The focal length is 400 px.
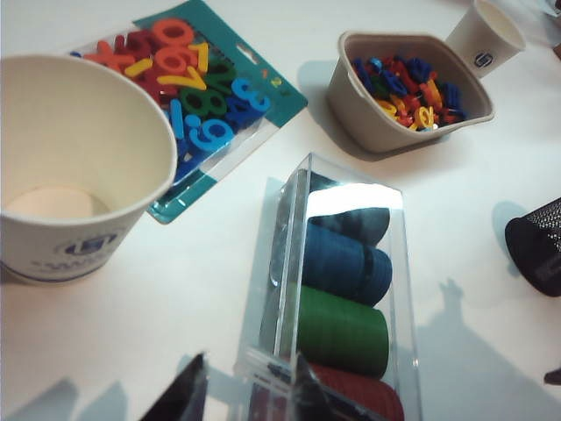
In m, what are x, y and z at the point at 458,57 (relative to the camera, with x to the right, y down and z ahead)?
(0.179, -0.162, 0.420)

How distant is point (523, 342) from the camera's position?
0.324 meters

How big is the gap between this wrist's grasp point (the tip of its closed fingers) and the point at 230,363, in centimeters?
12.2

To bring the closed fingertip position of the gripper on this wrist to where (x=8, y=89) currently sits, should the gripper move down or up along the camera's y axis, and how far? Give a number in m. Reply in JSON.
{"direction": "up", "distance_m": 0.082}

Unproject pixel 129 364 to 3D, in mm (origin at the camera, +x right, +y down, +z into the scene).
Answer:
(-74, 71, 186)

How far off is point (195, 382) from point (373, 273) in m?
0.163

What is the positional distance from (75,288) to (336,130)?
23.5cm

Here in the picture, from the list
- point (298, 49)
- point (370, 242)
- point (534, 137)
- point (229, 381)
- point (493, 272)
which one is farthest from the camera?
point (534, 137)

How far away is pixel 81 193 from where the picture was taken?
0.208m

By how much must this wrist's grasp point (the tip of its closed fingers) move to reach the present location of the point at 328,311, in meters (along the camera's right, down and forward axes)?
(0.030, 0.013, 0.108)

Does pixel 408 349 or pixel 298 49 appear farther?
pixel 298 49

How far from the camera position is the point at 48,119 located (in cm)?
16.4

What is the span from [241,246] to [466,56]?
34.3cm

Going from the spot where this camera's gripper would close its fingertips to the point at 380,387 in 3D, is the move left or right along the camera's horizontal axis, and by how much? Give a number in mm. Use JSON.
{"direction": "right", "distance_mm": 56}

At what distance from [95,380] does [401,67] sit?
0.352 m

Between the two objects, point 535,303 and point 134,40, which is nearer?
point 134,40

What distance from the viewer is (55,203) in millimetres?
201

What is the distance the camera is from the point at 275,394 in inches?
7.03

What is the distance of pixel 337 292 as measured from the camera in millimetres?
223

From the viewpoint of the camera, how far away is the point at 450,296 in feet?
1.016

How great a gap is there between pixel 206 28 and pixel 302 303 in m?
0.244

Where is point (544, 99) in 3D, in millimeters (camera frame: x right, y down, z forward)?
(402, -175, 625)

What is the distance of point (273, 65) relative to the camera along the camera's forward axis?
34.6 centimetres

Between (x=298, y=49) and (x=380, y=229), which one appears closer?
(x=380, y=229)

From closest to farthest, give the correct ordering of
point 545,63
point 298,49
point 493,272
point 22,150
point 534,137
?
point 22,150, point 493,272, point 298,49, point 534,137, point 545,63

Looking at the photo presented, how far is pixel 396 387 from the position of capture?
210 mm

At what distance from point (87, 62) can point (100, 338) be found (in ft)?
0.396
